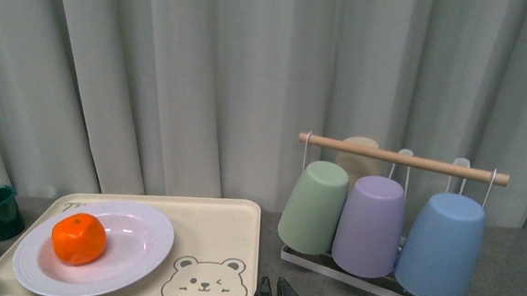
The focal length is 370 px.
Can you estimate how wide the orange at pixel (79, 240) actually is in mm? 73 millimetres
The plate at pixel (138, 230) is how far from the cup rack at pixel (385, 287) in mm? 384 millimetres
